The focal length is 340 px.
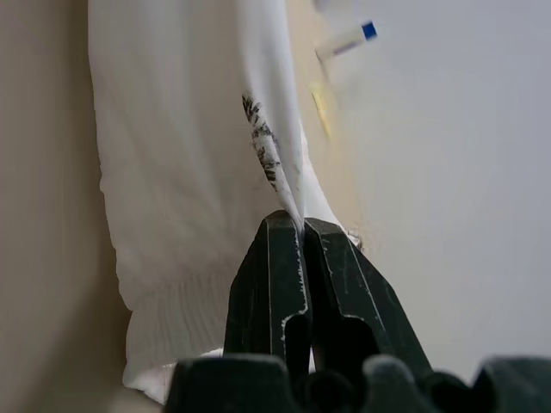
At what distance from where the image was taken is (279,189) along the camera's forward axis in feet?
0.260

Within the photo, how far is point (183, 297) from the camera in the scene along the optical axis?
0.353 feet

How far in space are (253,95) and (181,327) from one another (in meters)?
0.072

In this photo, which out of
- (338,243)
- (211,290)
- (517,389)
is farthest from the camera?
(211,290)

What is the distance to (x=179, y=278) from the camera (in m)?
0.110

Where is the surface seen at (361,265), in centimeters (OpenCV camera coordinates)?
(1.8, 1.2, 6.7)

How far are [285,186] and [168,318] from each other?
2.39 inches

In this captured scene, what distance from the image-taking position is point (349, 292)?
61 mm

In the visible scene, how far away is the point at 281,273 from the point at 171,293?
0.197ft

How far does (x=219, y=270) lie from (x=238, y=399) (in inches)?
2.40

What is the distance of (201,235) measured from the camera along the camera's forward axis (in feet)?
0.354

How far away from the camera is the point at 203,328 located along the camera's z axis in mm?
102

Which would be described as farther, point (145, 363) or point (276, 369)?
point (145, 363)

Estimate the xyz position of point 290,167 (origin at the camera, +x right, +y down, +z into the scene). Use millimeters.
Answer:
(5, -9, 79)

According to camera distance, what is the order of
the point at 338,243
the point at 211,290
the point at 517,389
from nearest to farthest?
the point at 517,389, the point at 338,243, the point at 211,290

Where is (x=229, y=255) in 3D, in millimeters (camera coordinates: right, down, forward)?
(-13, 15, 104)

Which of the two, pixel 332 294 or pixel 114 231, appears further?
pixel 114 231

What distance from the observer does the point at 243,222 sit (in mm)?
100

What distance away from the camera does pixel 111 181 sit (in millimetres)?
123

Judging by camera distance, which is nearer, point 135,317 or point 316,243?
point 316,243

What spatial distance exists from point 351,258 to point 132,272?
81 millimetres

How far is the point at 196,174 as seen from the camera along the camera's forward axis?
10.7 centimetres
